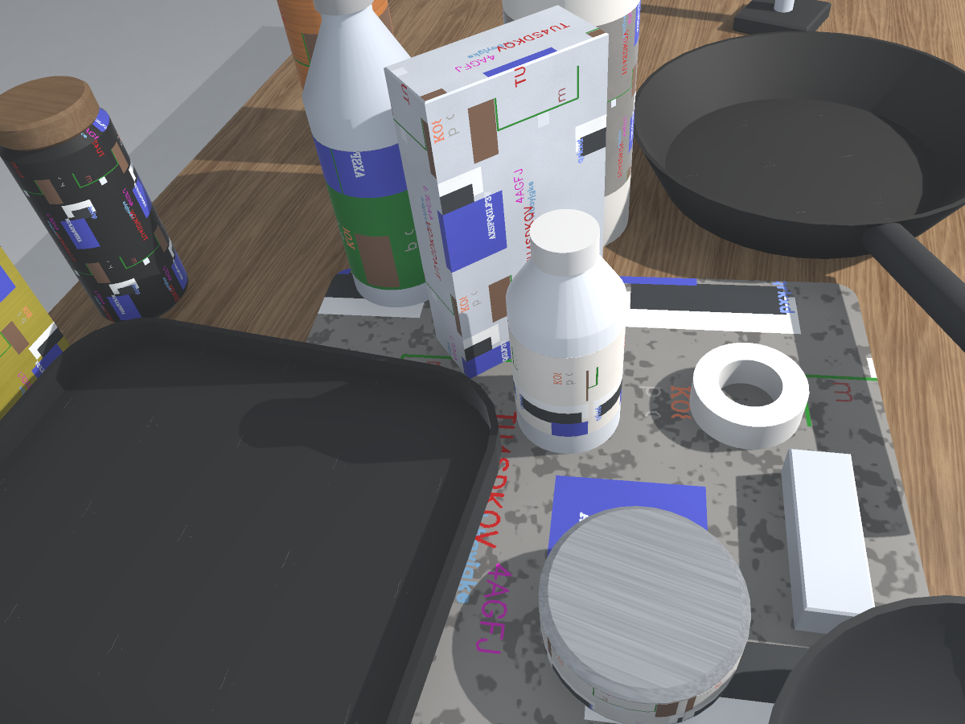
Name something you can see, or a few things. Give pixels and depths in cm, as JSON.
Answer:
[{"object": "block", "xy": [824, 540], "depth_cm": 33.6}]

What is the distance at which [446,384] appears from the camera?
0.431 metres

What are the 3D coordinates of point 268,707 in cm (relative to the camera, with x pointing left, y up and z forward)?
(9.0, -14.6, 32.8)

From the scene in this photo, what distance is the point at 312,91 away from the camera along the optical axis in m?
0.401

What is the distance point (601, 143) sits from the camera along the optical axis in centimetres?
38.4

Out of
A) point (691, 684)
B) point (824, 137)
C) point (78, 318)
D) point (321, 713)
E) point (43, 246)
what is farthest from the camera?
point (43, 246)

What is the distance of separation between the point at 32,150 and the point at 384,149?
0.186 meters

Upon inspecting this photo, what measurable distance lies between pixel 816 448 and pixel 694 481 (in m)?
0.066

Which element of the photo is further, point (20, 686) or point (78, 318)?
point (78, 318)

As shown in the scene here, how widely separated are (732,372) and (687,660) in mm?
174

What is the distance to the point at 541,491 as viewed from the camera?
39.1 cm

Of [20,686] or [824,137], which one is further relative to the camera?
[824,137]

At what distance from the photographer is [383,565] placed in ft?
1.208

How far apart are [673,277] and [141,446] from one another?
1.084 feet

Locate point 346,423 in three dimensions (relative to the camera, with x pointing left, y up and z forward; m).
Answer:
(0.075, -0.034, 0.429)

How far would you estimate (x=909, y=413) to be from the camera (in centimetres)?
40.3

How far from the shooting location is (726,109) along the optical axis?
0.606 metres

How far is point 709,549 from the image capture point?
0.323m
